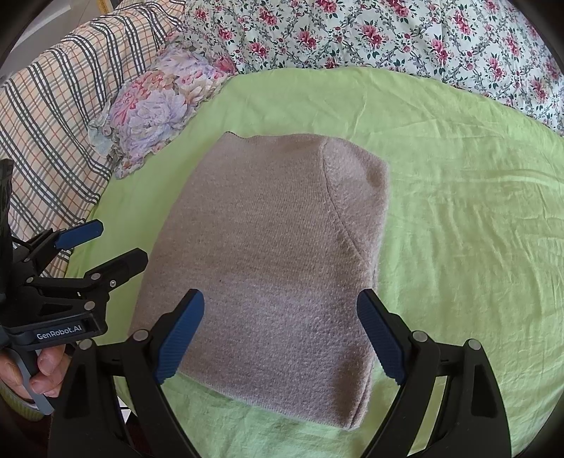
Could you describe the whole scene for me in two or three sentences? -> A greyish-brown fabric item lies spread out on a wrinkled light green sheet, with floral fabric along the top and a checked fabric at the upper left. Black gripper parts with blue pads reach in from the bottom and the left side. Part of a person's hand can be seen at the lower left, holding a dark handle.
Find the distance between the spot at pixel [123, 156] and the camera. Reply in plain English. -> The depth is 43.6 centimetres.
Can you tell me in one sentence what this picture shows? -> A black gripper with blue pads is held over a greyish-brown piece of fabric lying on a light green sheet, with patterned fabrics around the edges.
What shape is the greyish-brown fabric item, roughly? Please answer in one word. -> Rectangular
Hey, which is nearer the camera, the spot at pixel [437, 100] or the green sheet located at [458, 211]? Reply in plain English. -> The green sheet located at [458, 211] is closest.
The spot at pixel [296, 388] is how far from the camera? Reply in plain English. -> 12.5 centimetres or so.
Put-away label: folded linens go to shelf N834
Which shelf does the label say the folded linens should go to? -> The label says they go to shelf N834.
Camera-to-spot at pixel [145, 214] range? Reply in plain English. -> That's 31.9 centimetres.
